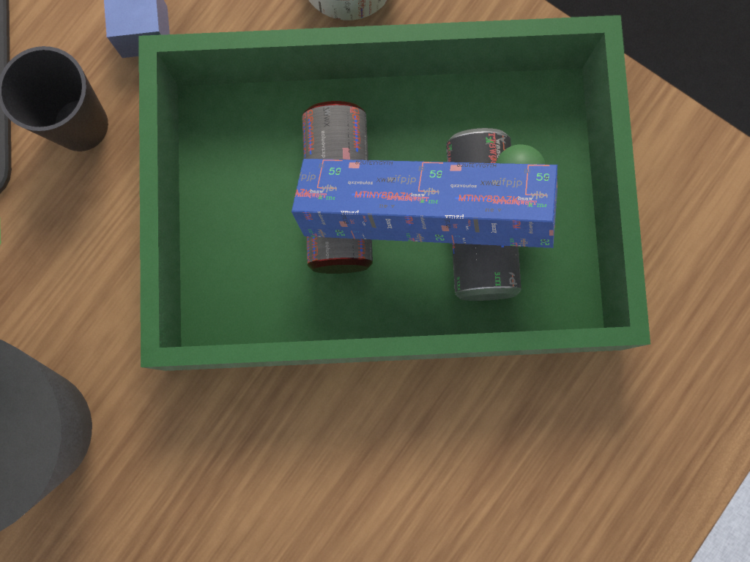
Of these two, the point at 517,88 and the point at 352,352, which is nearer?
the point at 352,352

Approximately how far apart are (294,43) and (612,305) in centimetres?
32.7

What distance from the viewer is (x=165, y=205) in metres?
0.667

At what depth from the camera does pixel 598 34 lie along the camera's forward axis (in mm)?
665

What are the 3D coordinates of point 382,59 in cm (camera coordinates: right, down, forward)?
(0.6, -18.3, 69.6)

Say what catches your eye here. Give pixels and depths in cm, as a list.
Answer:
- box (428, 201): 60.0 cm

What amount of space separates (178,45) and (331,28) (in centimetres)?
12.1

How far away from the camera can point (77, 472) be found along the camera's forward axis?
689 millimetres

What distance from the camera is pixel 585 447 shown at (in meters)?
0.692

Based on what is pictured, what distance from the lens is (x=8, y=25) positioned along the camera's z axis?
0.739 m

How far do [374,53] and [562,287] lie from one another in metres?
0.248

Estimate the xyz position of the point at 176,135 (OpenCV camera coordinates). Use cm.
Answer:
(-16.9, -12.4, 71.7)

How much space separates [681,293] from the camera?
0.710 meters

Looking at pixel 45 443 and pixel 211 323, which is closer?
pixel 45 443

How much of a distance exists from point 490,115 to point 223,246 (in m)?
0.255

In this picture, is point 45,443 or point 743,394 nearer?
point 45,443

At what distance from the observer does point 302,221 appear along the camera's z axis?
24.78 inches

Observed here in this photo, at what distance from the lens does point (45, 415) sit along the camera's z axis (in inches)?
22.46
